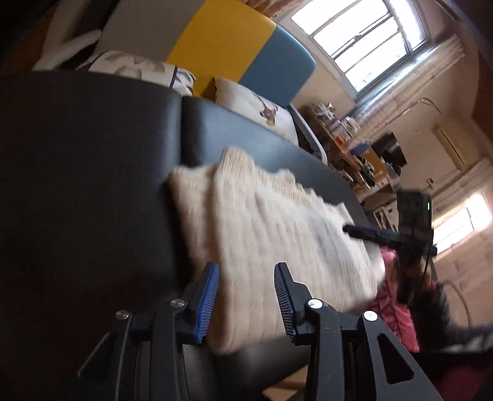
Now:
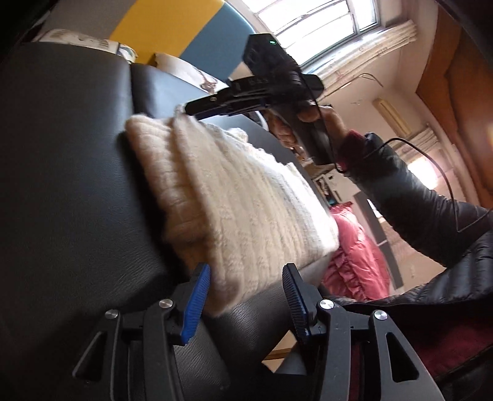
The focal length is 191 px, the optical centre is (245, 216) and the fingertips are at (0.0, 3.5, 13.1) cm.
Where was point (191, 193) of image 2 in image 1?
[216, 256]
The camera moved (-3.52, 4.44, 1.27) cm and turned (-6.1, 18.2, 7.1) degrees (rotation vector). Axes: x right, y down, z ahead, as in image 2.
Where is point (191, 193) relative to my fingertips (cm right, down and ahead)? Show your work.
Same point in image 1: (216, 256)
Lens distortion: small
Without the rotation = (216, 256) rotated by (6.1, -18.2, -7.1) degrees = (154, 246)
Disparity in y = 246 − 193 = 53 px
Pixels from centre = 246 − 216 = 30 px
Depth = (focal length × move down − pixels from centre × move ahead) ÷ disparity = (191 × 4.44 − 30 × 1.27) ÷ 53 = (848.04 − 38.1) ÷ 53 = 809.94 ÷ 53 = 15.3 cm
Right of the camera ≈ -4.5 cm
Down from the camera ≈ -1.9 cm
Offset = (right, down, depth) − fingertips = (-4.5, -1.9, 15.3) − (0.0, 3.5, 13.1) = (-4.5, -5.4, 2.2) cm
Would the fingertips close on that exact spot? no
